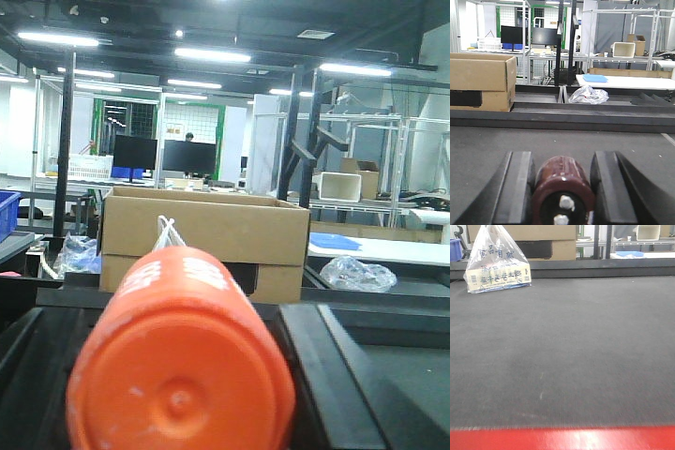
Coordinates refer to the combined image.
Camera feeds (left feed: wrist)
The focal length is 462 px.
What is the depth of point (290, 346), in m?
0.088
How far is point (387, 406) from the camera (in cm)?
7.2
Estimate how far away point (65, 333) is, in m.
0.095
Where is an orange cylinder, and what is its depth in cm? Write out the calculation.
Location: (183, 376)
Endpoints: (84, 343), (276, 343)
Size in the image = 276 - 84 = 192 px
Physical size ~ 3.4 cm
Depth = focal length * physical size / size in the image = 462 * 3.4 / 192 = 8.2 cm
